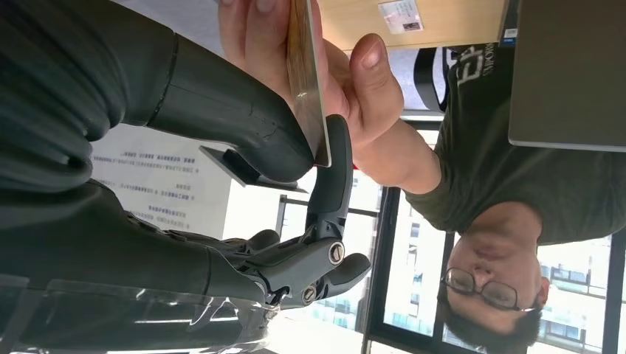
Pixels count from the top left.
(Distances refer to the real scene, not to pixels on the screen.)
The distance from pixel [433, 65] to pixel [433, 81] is 0.05 metres.
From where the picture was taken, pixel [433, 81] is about 0.94 metres away.
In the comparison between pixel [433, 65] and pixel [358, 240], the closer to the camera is pixel [433, 65].
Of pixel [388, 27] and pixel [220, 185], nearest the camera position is pixel [388, 27].
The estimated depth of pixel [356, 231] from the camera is 3.60 metres.
